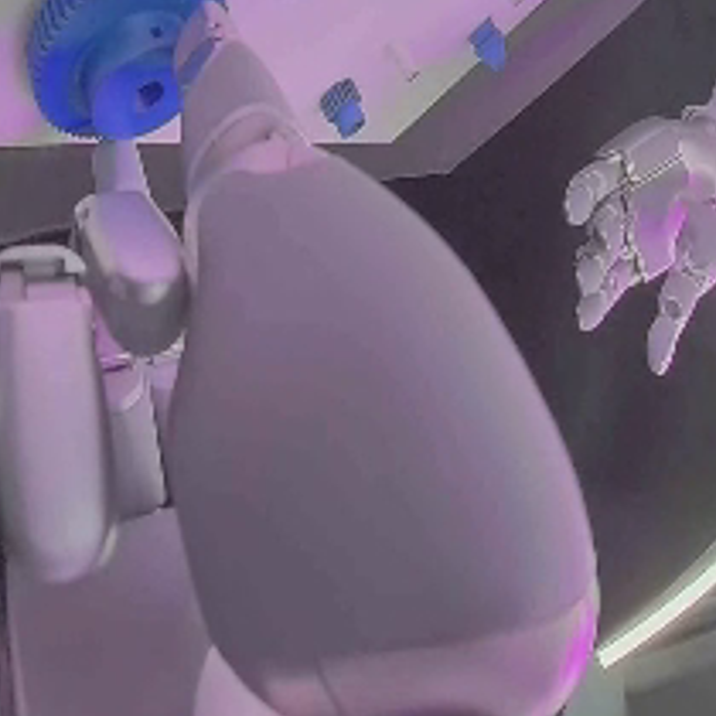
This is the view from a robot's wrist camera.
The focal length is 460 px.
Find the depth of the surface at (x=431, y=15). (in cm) The depth is 21.9 cm.
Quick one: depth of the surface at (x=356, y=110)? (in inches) Estimated at 9.1 in.
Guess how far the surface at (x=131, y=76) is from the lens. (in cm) 9.6 cm from the camera.
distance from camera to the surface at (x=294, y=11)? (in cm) It's about 14.9 cm away.
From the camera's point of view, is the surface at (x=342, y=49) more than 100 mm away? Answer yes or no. Yes
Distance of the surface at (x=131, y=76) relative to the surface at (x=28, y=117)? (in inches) 1.9 in
